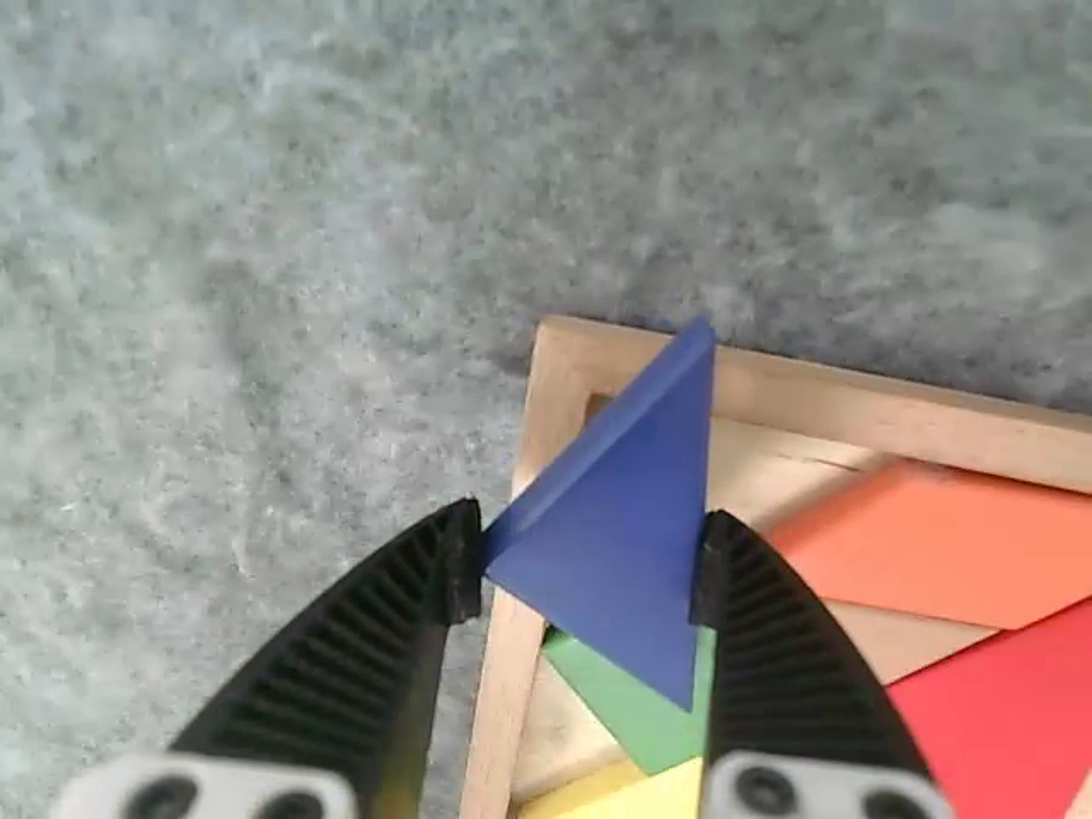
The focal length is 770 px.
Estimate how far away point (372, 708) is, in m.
0.085
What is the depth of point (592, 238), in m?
0.126
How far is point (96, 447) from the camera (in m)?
0.154
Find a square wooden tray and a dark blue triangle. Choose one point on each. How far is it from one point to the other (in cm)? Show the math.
Square wooden tray: at (802, 425), depth: about 12.5 cm
Dark blue triangle: at (592, 546), depth: about 11.7 cm
Offset in the image plane: about 3.9 cm
Depth offset = 12.5 - 11.7 = 0.8 cm
Straight-line distance = sqrt(offset in the image plane^2 + depth offset^2) = sqrt(3.9^2 + 0.8^2) = 4.0 cm
